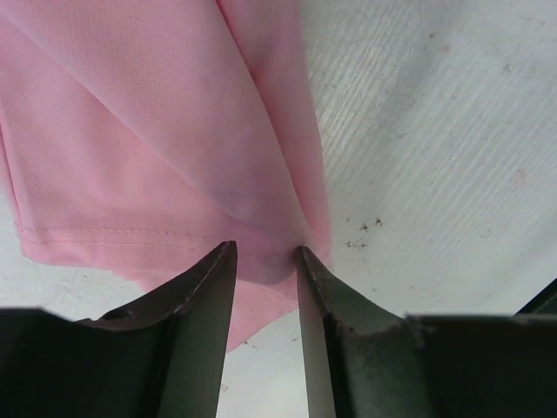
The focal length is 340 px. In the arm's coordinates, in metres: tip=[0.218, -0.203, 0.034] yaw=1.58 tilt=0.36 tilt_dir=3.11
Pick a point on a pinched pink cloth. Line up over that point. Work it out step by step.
Pinched pink cloth: pixel (159, 141)
Spot straight below the gripper: (265, 242)
Error right in the picture ≈ -0.041 m
Error up in the picture ≈ 0.048 m
Picture right, in the arm's axes = (cos(yaw), sin(yaw)) = (cos(1.58), sin(1.58)) = (-0.009, 1.000)
Picture up, in the arm's axes = (-sin(yaw), cos(yaw)) = (-1.000, -0.009)
Move = error right * picture right + error up * picture up = -0.041 * (-0.009, 1.000) + 0.048 * (-1.000, -0.009) = (-0.048, -0.041) m
Target = tip + move = (0.218, -0.203) + (-0.048, -0.041) = (0.170, -0.244) m
Length of the move = sqrt((-0.048)^2 + (-0.041)^2) = 0.063 m
Already lined up (within 0.02 m)? 0.063 >= 0.02, so no
